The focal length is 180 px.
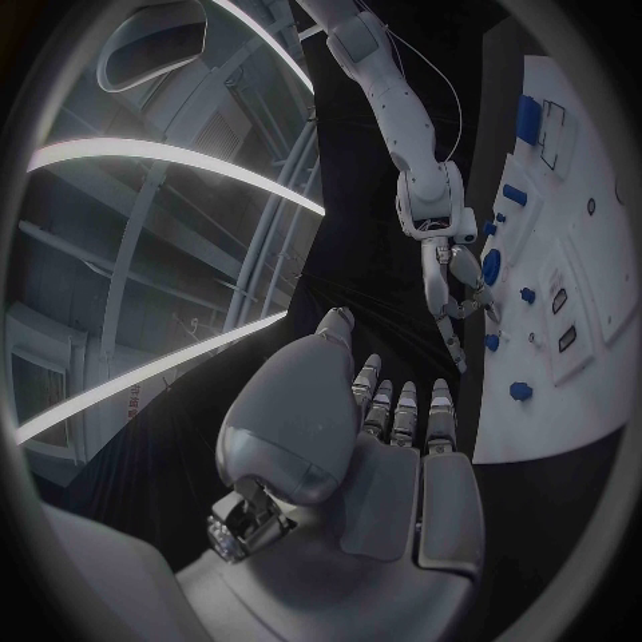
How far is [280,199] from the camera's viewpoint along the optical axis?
6.990 ft

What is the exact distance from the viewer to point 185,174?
1526 millimetres

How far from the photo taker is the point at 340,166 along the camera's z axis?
4.246 ft

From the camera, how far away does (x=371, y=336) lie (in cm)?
104.0

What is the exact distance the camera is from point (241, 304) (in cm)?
218.8

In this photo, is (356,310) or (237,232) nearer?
(356,310)

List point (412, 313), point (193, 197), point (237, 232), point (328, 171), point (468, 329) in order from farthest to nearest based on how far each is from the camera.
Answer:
point (237, 232) → point (193, 197) → point (328, 171) → point (412, 313) → point (468, 329)

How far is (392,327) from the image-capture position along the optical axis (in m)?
1.066

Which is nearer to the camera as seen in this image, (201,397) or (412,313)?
(201,397)

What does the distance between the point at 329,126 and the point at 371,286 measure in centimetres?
113.7

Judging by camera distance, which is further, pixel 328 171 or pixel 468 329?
pixel 328 171

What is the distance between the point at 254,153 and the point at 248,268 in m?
1.623

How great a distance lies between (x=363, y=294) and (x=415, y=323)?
38.7cm

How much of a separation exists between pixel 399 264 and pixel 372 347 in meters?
0.519

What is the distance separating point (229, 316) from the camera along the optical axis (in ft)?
6.935

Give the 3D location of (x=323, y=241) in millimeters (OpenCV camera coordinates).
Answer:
(5, -565, 1532)

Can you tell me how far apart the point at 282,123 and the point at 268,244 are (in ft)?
6.263

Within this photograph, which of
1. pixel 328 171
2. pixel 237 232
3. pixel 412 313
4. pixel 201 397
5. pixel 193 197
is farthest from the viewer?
pixel 237 232

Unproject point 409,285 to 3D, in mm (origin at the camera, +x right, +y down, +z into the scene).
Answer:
(573, -186, 1087)

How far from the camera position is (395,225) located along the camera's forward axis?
119.0cm

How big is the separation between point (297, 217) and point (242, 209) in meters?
0.825

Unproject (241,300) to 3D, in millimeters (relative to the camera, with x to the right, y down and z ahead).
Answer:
(-1040, -214, 2168)

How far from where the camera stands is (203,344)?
1.529m
